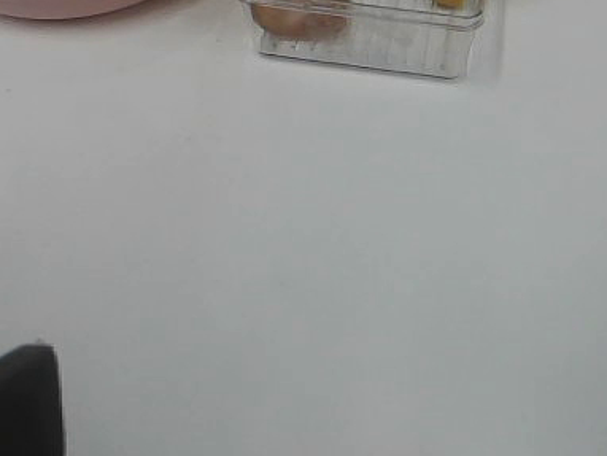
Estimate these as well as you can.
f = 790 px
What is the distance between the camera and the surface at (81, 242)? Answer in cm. It's 39.1 cm away.
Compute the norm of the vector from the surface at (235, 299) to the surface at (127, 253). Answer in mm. They're about 58 mm apart.
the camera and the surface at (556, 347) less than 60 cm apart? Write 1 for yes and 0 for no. 1
